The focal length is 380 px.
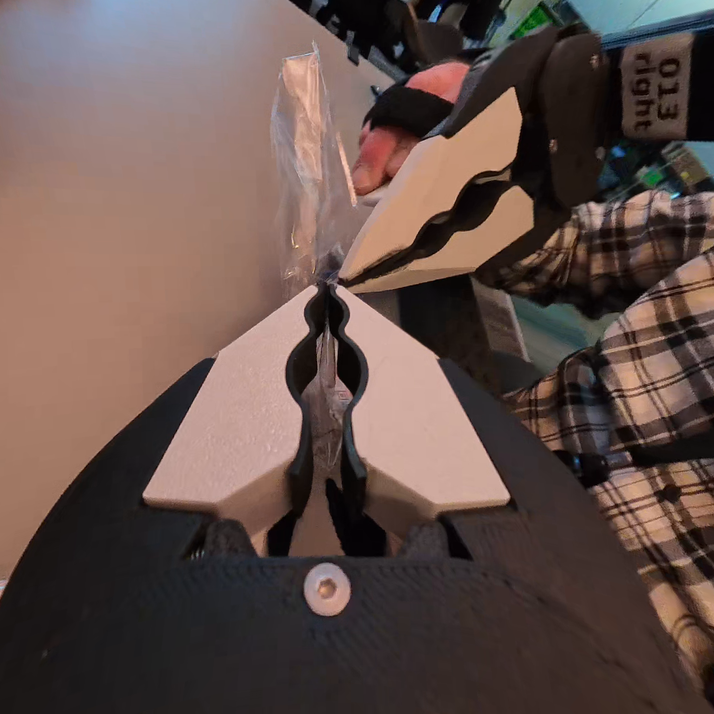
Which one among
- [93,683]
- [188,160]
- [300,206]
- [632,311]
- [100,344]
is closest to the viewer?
[93,683]

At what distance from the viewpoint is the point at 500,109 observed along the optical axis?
0.15m

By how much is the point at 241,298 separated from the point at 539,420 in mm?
293

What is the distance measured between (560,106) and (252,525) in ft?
0.64

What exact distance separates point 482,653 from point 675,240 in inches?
17.68

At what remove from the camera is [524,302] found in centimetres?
235.6

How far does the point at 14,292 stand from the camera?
0.528ft

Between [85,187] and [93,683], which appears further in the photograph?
[85,187]

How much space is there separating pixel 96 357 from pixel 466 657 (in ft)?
0.62

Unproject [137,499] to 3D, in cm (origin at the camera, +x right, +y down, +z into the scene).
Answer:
(-3.7, 2.3, 6.4)

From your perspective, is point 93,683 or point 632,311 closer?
point 93,683

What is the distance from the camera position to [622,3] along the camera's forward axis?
204.8 centimetres

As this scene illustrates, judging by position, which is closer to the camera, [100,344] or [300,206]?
[300,206]

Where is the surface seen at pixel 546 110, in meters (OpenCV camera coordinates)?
(0.079, -0.104, 0.157)

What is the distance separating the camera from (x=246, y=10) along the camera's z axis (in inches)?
14.96

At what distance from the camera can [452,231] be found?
0.501ft

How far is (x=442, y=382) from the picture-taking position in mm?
90

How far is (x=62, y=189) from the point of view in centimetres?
19.0

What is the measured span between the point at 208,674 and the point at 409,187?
14.0cm

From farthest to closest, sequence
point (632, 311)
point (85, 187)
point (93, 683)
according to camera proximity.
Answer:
point (632, 311), point (85, 187), point (93, 683)

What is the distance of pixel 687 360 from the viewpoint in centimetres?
30.3

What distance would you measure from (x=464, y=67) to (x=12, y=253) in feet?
0.77

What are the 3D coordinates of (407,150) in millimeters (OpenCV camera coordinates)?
(23, -96, 169)
